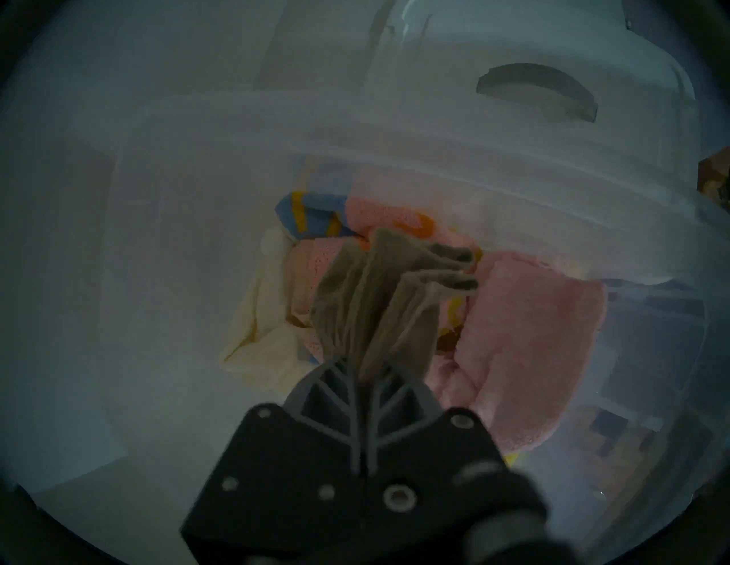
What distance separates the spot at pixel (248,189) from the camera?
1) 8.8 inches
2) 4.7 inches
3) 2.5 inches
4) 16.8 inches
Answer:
4
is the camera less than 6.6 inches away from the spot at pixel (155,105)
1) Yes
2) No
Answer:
2
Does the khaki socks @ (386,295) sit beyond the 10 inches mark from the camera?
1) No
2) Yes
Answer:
1
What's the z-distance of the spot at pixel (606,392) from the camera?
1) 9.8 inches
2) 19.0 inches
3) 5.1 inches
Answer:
1
